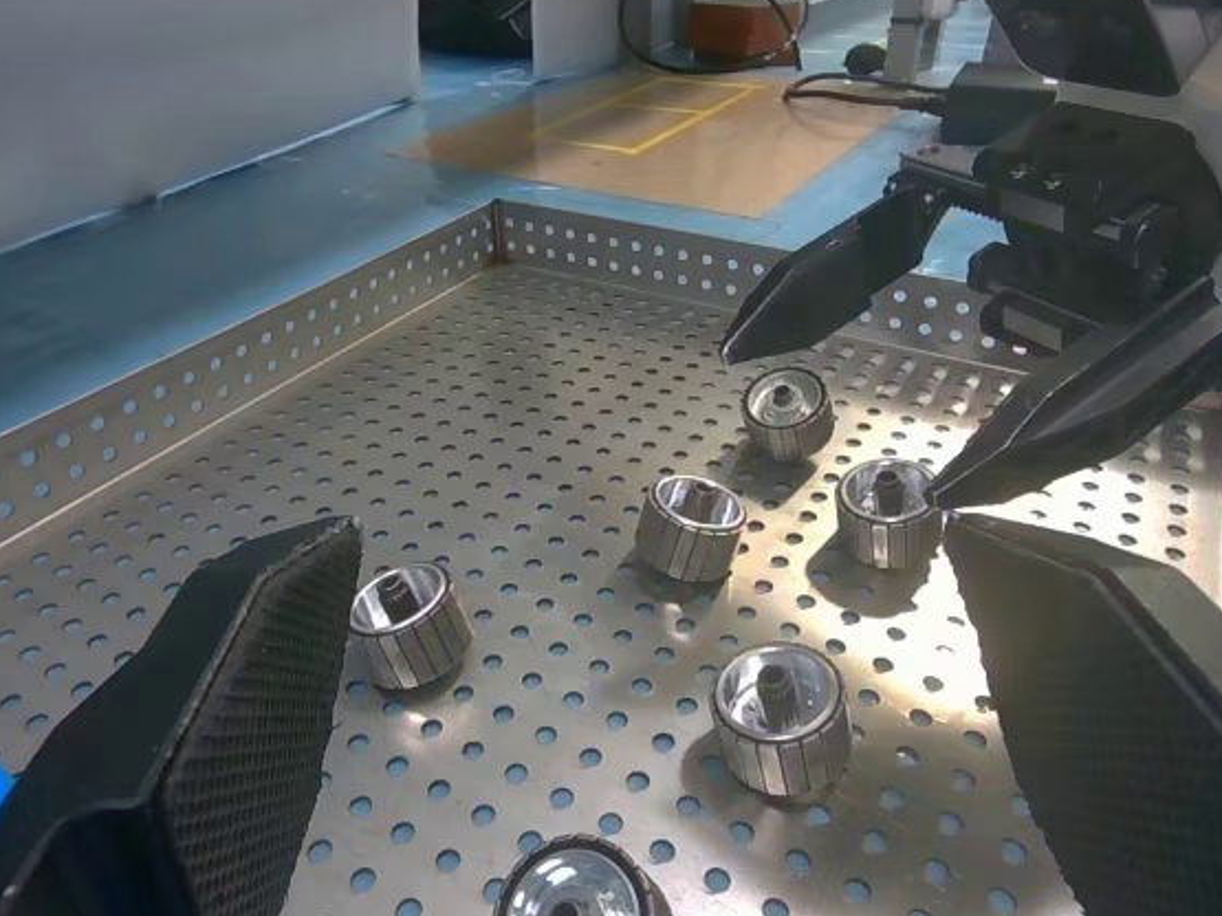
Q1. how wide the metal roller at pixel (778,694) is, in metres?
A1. 0.034 m

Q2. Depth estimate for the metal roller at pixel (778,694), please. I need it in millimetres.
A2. 230 mm

